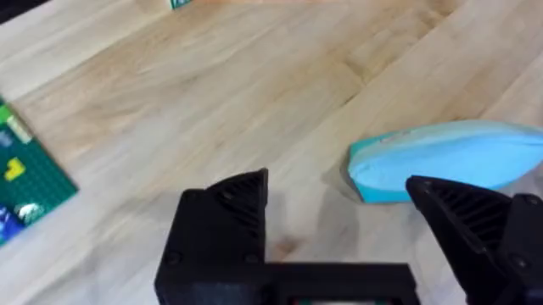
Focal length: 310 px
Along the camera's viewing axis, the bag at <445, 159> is 311 mm out.
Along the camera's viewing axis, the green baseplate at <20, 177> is 310 mm out.
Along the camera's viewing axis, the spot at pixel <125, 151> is 336 mm out.
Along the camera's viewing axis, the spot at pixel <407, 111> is 408 mm out.
